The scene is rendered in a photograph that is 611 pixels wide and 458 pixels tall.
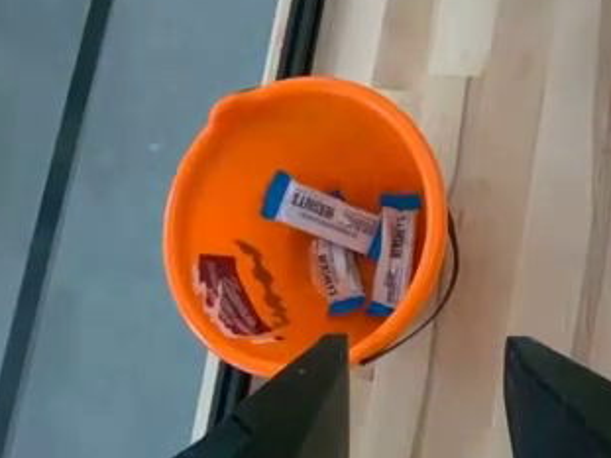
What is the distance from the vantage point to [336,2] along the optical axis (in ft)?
1.701

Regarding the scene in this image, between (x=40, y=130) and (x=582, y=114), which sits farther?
(x=40, y=130)

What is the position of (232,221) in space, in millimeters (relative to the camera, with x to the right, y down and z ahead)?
(-46, -5, 424)

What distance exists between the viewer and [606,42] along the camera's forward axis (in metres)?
0.425

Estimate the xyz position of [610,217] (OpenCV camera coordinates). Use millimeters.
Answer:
(203, -8, 405)

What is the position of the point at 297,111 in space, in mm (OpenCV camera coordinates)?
(-4, -70, 384)

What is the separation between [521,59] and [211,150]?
23.1cm

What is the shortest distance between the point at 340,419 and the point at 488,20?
43.5 cm

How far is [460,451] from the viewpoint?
16.54 inches

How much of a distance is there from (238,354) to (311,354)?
0.861 feet

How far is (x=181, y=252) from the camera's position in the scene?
1.269 ft

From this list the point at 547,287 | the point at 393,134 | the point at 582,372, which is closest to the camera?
the point at 582,372

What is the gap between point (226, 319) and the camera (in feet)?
1.255

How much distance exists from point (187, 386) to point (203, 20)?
0.890 meters

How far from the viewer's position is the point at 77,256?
5.498 feet

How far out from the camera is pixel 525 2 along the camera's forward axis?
45.3 centimetres

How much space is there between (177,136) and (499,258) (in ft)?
4.196

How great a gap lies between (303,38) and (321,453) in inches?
18.50

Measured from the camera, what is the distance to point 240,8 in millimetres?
1591

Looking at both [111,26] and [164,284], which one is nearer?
[164,284]

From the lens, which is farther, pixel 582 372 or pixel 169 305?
pixel 169 305

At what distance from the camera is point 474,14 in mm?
468

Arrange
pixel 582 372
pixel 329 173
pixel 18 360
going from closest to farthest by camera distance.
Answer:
1. pixel 582 372
2. pixel 329 173
3. pixel 18 360
